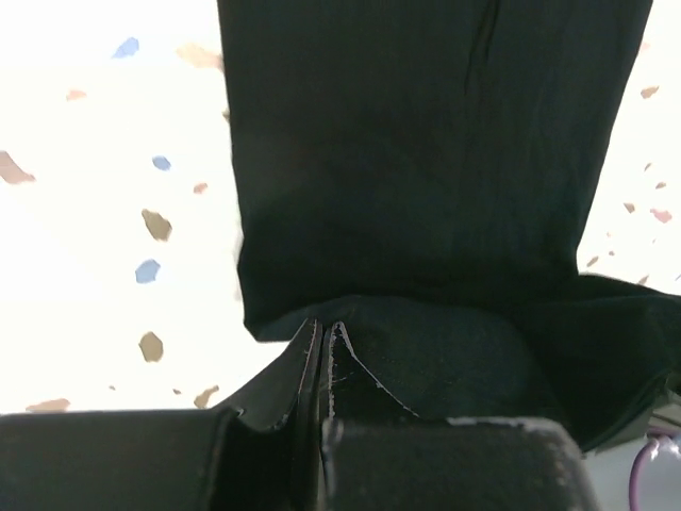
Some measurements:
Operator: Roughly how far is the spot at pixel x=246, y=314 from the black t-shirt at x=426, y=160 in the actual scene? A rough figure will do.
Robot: 0.13m
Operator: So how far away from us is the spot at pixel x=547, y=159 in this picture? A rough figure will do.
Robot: 0.26m
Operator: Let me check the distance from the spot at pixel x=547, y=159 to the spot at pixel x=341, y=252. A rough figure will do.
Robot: 0.15m
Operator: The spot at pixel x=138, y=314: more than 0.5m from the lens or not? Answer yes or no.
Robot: no
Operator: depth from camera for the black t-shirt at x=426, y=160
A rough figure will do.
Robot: 0.23m
